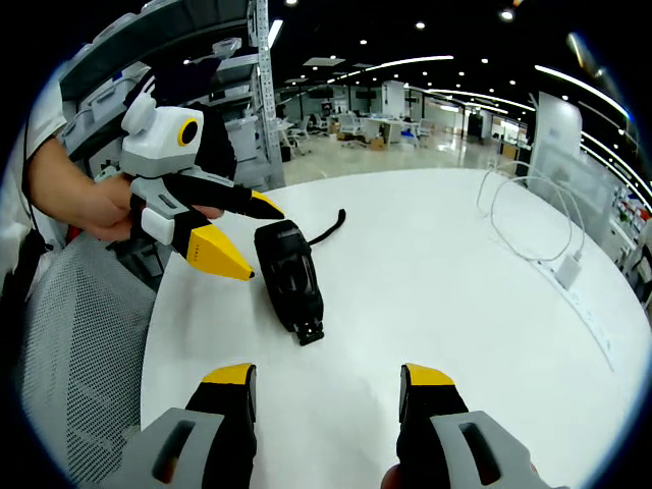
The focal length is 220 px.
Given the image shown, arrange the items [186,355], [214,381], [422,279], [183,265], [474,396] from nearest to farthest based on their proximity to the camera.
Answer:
[214,381] → [474,396] → [186,355] → [422,279] → [183,265]

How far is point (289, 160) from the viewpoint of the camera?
3260 mm

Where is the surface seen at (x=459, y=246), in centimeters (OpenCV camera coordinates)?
(20.7, -2.0, 29.7)

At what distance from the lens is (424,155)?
341.0 centimetres

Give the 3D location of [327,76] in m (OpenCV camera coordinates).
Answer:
(-0.044, -4.687, 4.088)

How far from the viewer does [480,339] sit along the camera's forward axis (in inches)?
6.86

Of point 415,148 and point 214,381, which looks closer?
point 214,381

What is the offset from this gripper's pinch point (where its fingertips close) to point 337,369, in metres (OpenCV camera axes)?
(0.003, 0.034, 0.044)

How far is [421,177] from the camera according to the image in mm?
550

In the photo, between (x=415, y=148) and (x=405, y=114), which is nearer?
(x=415, y=148)

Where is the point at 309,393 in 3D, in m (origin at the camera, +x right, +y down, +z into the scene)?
(-0.016, 0.111, 0.152)

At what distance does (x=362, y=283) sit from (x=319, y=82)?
6.074 m

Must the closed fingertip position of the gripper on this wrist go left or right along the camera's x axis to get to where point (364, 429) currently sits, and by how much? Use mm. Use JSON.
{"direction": "right", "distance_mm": 23}

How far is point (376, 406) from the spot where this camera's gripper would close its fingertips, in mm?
67

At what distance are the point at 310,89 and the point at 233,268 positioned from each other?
237.46 inches

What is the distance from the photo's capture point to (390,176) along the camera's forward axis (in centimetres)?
54.9

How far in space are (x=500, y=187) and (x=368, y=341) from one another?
2.419 feet

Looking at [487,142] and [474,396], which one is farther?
[487,142]

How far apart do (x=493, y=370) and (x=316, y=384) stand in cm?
17.3

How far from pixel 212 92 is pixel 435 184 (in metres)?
1.242

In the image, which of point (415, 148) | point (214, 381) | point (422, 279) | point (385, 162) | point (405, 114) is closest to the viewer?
point (214, 381)

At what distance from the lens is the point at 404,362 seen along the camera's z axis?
16.9cm

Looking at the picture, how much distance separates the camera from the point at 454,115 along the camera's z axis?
160.14 inches

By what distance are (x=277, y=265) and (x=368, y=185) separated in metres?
0.389

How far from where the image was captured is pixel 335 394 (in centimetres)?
15.1

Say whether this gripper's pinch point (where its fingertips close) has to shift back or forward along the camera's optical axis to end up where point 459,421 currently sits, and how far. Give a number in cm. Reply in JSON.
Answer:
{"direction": "back", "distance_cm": 7.8}

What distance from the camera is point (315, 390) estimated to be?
154mm
